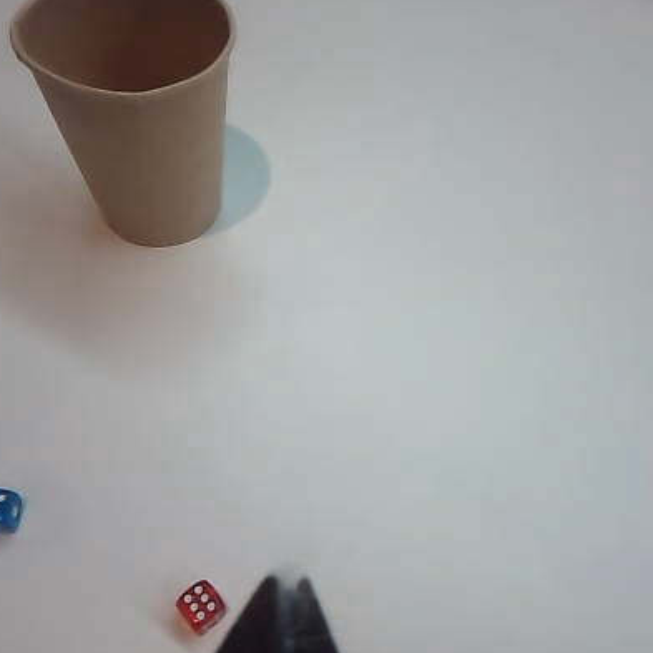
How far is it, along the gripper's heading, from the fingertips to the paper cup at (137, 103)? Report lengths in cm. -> 18 cm more.
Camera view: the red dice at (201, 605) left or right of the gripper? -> My answer: left.
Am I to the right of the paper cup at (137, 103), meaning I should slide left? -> Yes.
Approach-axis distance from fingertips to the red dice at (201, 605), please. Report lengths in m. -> Still 0.09 m.
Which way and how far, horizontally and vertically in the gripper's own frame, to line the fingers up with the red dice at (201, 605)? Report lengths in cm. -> It's 4 cm left and 13 cm down.
